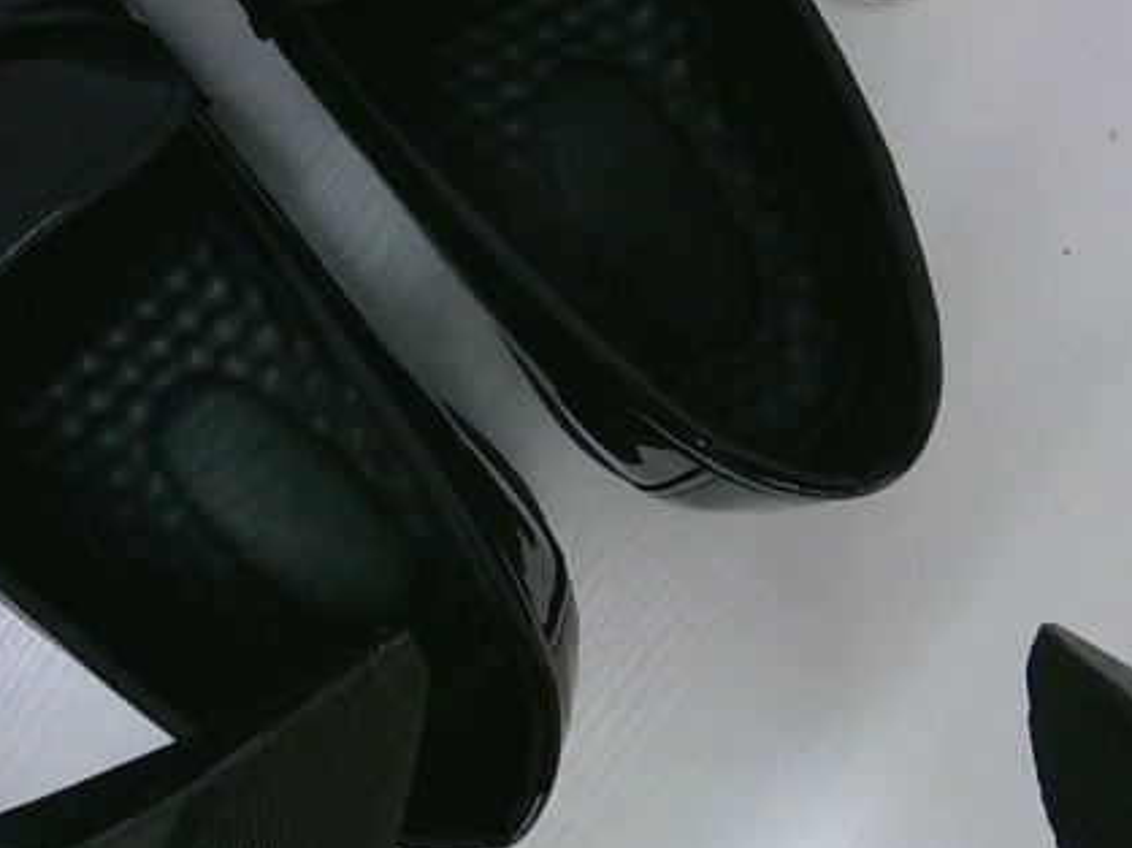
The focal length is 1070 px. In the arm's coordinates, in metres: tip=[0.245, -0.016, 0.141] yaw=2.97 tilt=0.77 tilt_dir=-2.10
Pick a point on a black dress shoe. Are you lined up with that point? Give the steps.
Black dress shoe: at (120, 391)
Where the gripper would land if lowered straight down: (552, 511)
Offset right in the image ≈ -0.089 m
Offset up in the image ≈ 0.034 m
Image right, in the arm's axes = (cos(yaw), sin(yaw)) = (cos(2.97), sin(2.97)) = (-0.985, 0.171)
Image up, in the arm's axes = (-sin(yaw), cos(yaw)) = (-0.171, -0.985)
Move = offset right × image right + offset up × image up = -0.089 × (-0.985, 0.171) + 0.034 × (-0.171, -0.985) = (0.082, -0.049) m
New position = tip + move = (0.245, -0.016) + (0.082, -0.049) = (0.327, -0.065) m
Length of the move = √(0.082² + (-0.049)²) = 0.096 m
Lined up (within 0.02 m)? 0.096 ≥ 0.02, so no
